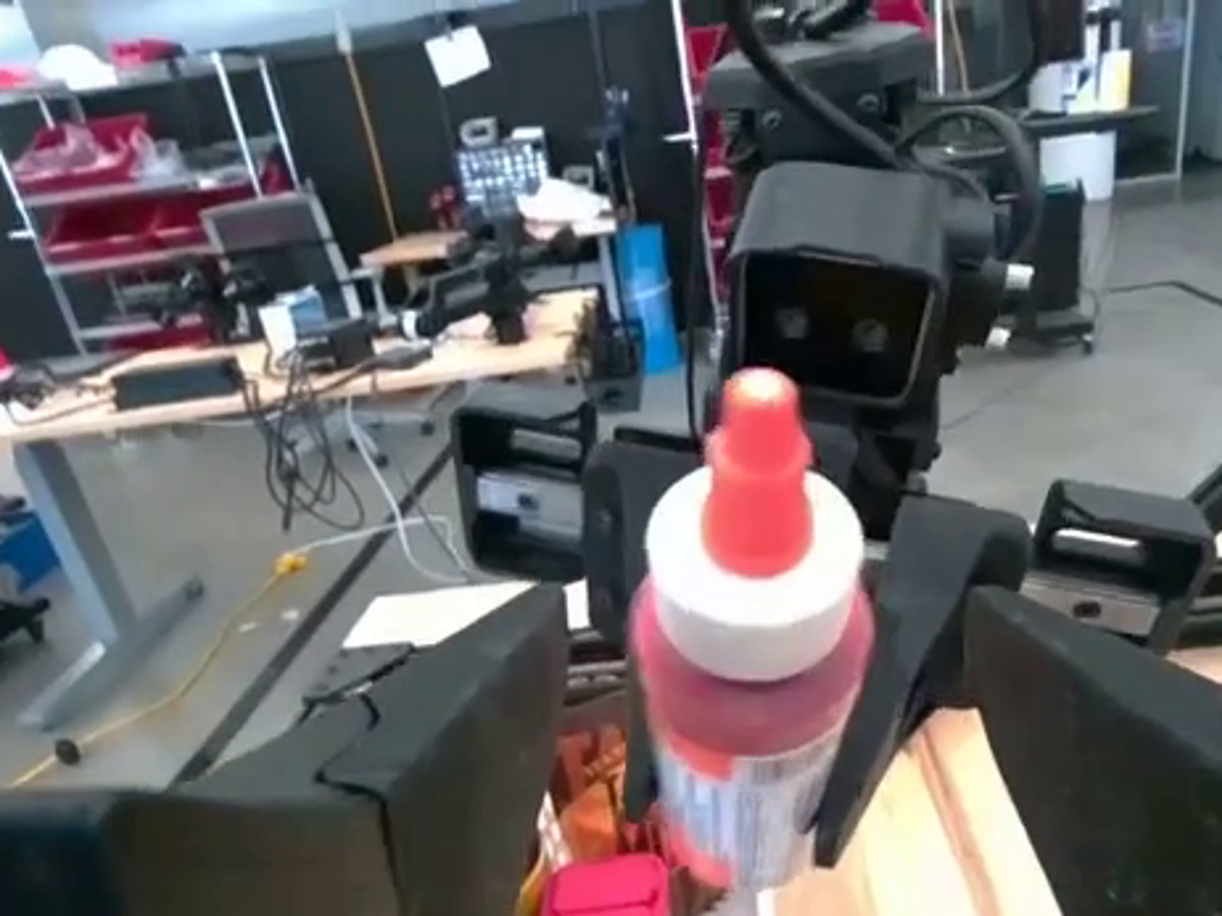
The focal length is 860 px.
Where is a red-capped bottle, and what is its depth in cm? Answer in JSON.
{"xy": [750, 616], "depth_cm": 10.7}
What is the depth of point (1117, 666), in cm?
8.0
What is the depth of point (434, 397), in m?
3.78
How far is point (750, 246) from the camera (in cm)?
18.6
